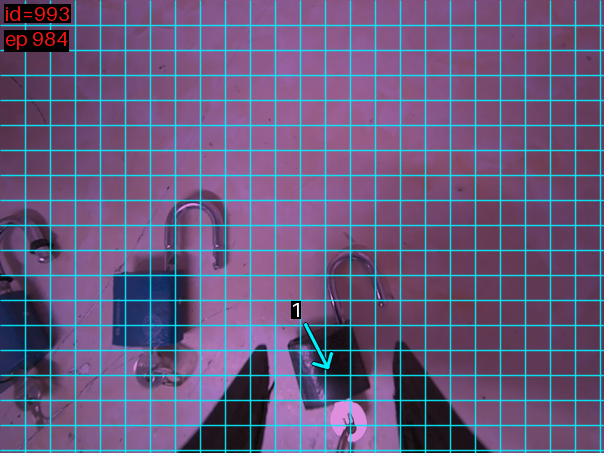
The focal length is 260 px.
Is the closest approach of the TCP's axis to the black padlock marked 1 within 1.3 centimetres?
no

